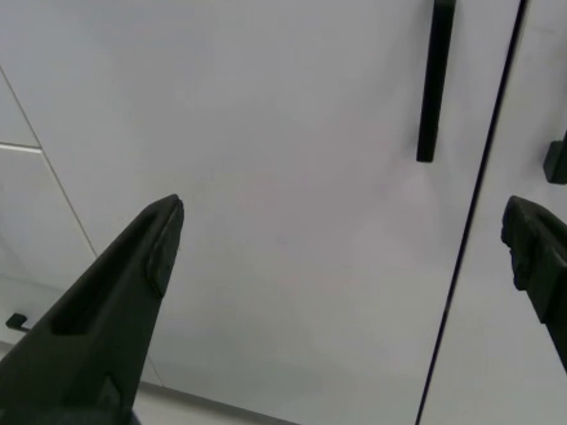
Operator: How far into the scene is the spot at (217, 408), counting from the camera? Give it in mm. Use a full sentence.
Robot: The depth of the spot at (217, 408) is 702 mm.
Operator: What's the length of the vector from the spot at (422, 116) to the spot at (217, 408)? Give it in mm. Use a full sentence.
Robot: Measured point to point, the spot at (422, 116) and the spot at (217, 408) are 624 mm apart.
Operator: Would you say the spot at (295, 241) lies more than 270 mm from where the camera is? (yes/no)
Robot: Yes.
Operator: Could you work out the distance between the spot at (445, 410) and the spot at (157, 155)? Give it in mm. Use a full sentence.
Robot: The segment joining the spot at (445, 410) and the spot at (157, 155) has a length of 444 mm.
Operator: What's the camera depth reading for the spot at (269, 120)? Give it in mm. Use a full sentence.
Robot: The photo places the spot at (269, 120) at a depth of 316 mm.
